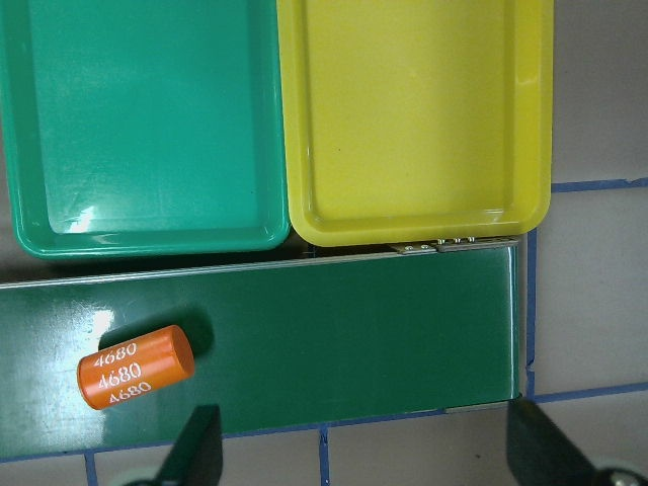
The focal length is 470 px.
If the camera pans right, will the green tray located at column 143, row 131 drift toward the middle of the frame?
Answer:
No
Moving the orange cylinder located at column 127, row 370 away from the photo's centre by pushing: which side is the pusher on, left or right?
Answer:
Right
